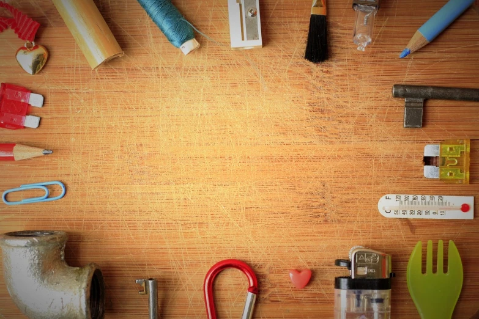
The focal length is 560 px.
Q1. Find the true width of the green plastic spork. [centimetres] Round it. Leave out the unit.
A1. 2

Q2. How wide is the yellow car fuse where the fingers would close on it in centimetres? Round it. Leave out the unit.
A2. 2

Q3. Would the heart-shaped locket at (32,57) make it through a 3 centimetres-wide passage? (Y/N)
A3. Y

